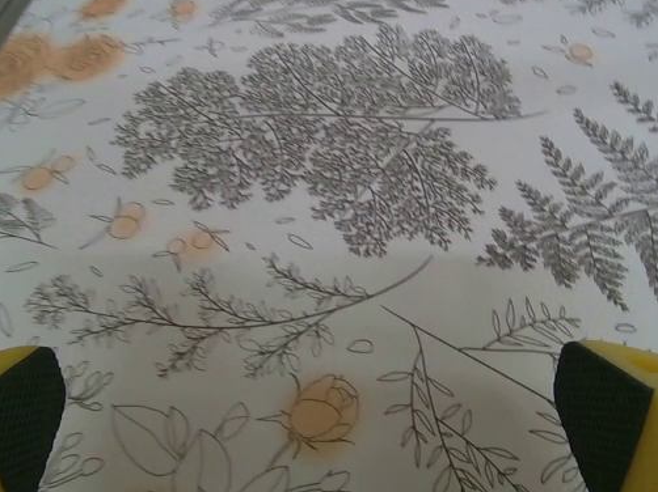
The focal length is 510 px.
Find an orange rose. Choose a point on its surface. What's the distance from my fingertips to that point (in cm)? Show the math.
Where the fingertips would meet: pixel (306, 366), depth ≈ 9.4 cm
Orange rose: pixel (321, 408), depth ≈ 13.8 cm
Ahead = object depth − fingertip depth = 13.8 − 9.4 = 4.4 cm
Right of the fingertips ≈ 0.5 cm
Down from the fingertips ≈ 2.8 cm
Total distance = √(ahead² + right² + down²) = √(4.4² + 0.5² + 2.8²) = 5.2 cm
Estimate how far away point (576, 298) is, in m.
0.144
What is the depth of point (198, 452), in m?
0.136
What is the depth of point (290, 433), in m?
0.136
